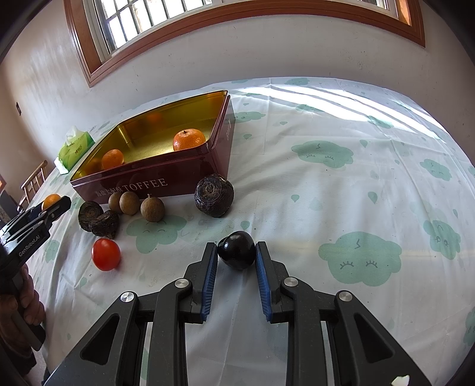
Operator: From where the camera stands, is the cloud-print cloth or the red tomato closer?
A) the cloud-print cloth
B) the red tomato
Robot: B
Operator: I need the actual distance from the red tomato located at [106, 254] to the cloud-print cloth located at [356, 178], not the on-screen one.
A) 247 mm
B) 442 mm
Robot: A
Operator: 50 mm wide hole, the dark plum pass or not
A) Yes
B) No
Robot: A
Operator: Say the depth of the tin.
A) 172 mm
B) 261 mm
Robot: A
